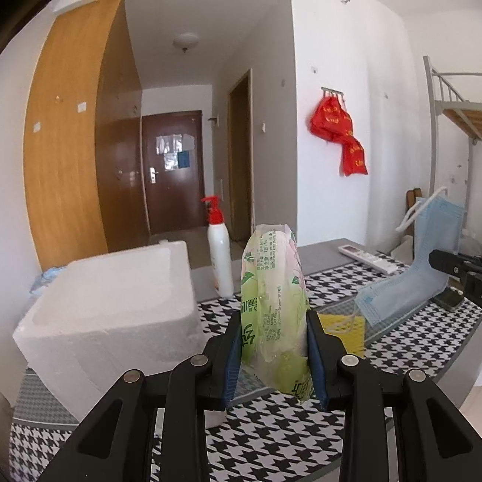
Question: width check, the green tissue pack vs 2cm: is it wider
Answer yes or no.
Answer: yes

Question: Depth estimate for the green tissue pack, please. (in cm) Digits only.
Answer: 10.2

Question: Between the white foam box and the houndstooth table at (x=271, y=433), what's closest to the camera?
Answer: white foam box

